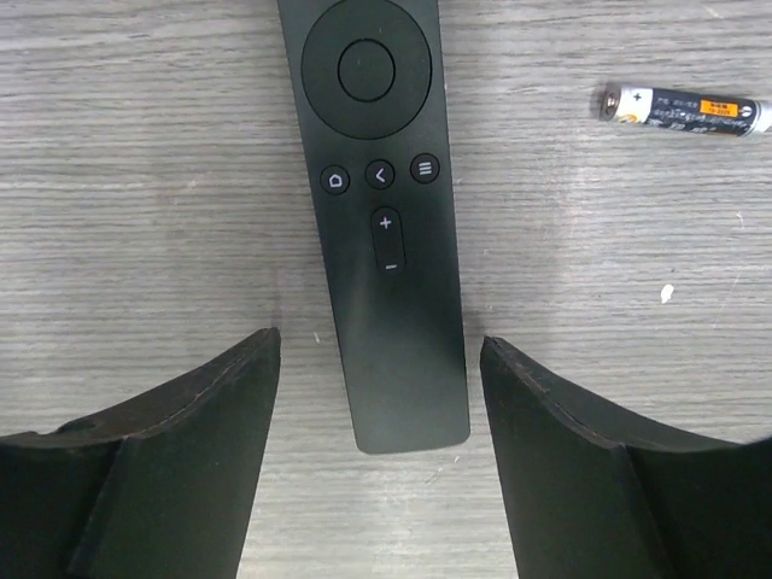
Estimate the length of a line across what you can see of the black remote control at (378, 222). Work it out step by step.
Physical size ~ 3.6 cm
Edges: (319, 227), (454, 216)
Apparent size = sqrt((454 - 319)**2 + (227 - 216)**2) = 135 px
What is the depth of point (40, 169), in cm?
13.4
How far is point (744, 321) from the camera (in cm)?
15.5
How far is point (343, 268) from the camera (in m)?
0.13
